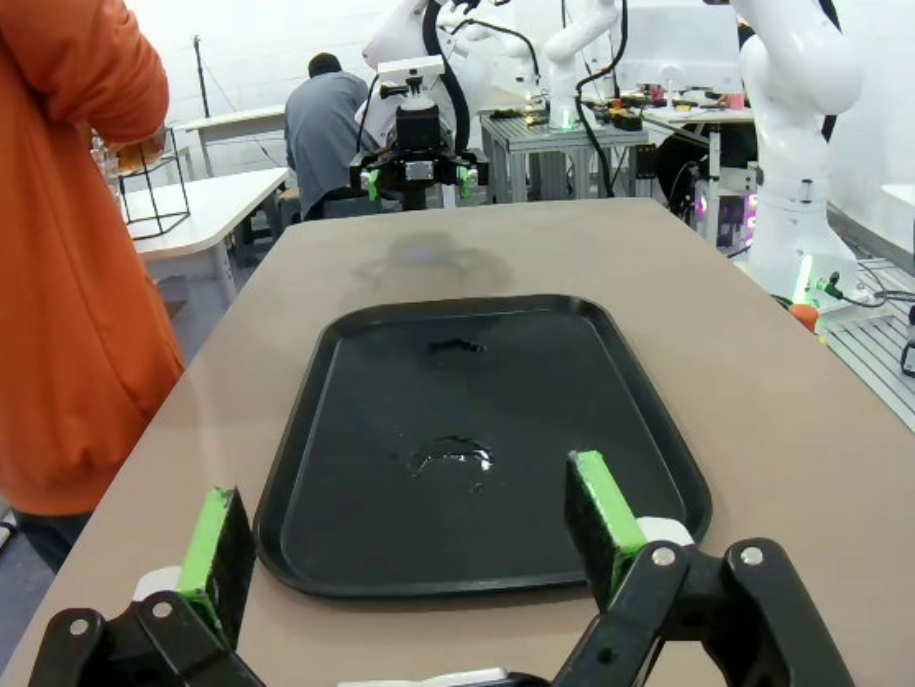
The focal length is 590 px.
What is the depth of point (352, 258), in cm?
77.0
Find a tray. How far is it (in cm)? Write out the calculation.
Position in the image: (416, 485)
Endpoints: (275, 461), (677, 430)
Apparent size = sqrt((677 - 275)^2 + (461 - 430)^2) = 403 px
Real size ≈ 27.4 cm
Depth = focal length * real size / apparent size = 590 * 27.4 / 403 = 40.1 cm
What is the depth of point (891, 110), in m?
2.314
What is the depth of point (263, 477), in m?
0.392
